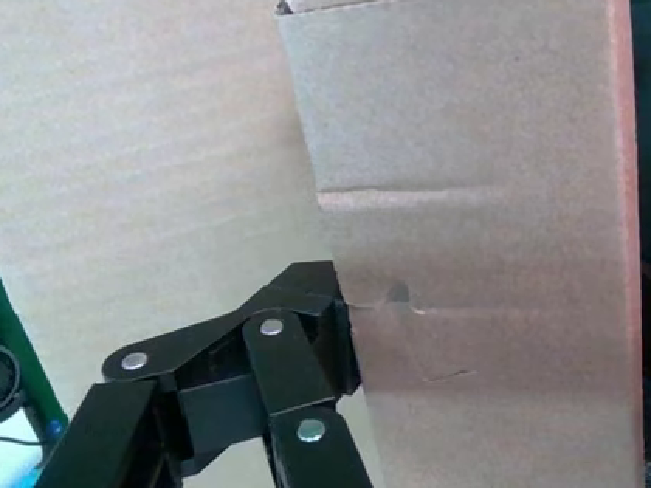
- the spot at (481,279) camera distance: 13 cm
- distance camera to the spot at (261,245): 24 cm
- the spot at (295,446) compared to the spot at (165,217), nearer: the spot at (295,446)
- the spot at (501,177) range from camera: 12 cm
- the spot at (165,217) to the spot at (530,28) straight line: 16 cm
